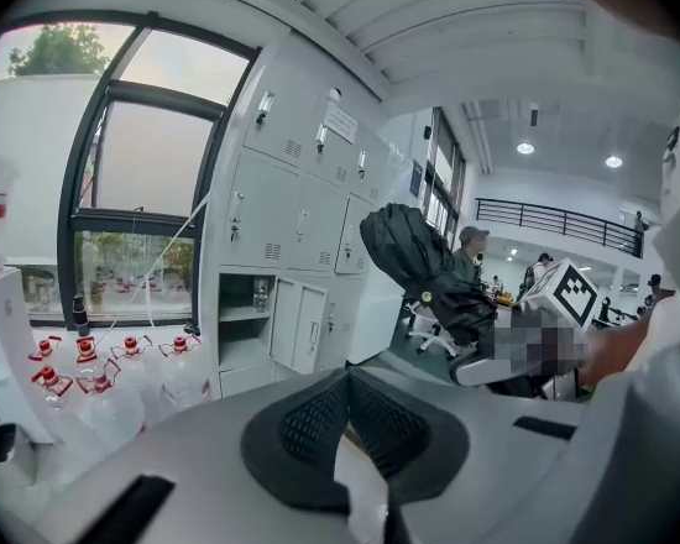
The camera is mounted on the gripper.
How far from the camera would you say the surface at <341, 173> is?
94.5 cm, roughly.

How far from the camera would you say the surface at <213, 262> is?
62.7 cm, roughly.

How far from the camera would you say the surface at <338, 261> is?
106.6 cm, roughly.

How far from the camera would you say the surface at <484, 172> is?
520.1 cm, roughly.

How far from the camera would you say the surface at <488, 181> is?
505.7 cm, roughly.

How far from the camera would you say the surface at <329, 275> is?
105.4 cm, roughly.

